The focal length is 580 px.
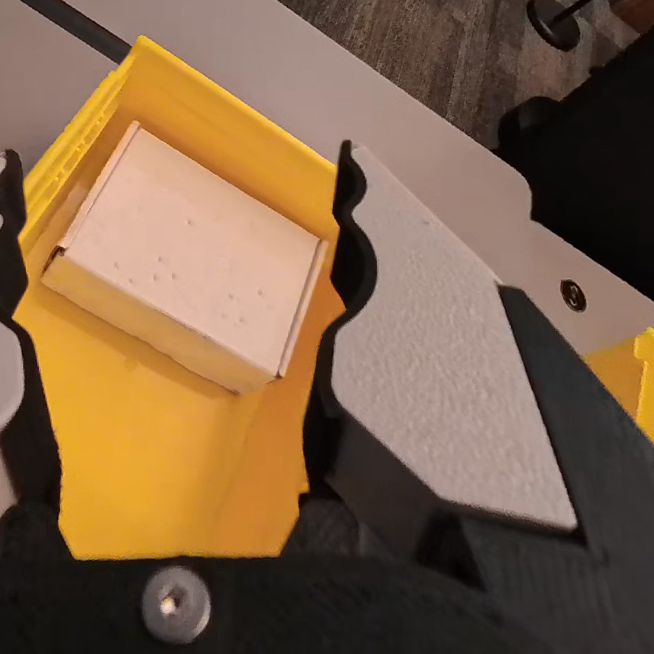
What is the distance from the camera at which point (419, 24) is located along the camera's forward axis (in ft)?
6.130

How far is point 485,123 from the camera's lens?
1901 mm

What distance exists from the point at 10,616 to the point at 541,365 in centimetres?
7.0

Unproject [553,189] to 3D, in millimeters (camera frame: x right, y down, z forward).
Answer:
(280, -185, 814)

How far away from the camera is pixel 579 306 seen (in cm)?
70.4

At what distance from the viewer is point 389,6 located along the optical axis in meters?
1.810

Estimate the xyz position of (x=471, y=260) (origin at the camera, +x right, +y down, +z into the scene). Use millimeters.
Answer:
(22, -12, 104)

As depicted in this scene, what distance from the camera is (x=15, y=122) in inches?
13.67

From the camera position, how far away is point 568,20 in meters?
2.320

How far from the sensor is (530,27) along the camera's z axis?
223.5 cm

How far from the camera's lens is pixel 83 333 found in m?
0.350

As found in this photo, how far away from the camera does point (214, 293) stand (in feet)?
1.147

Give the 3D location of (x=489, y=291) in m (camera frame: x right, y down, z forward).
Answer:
(0.024, -0.007, 0.099)
